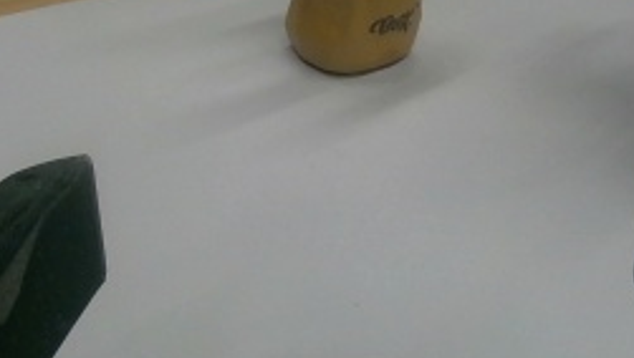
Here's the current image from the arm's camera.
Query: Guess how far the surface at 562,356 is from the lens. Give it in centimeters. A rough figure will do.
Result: 20
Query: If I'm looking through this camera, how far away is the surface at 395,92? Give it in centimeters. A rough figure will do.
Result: 32
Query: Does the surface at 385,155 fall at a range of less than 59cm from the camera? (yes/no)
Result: Yes
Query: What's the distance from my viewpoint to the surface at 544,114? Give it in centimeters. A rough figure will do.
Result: 32
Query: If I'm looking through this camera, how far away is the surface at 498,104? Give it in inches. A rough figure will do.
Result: 13
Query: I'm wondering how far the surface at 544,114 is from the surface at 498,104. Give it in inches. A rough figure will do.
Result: 1
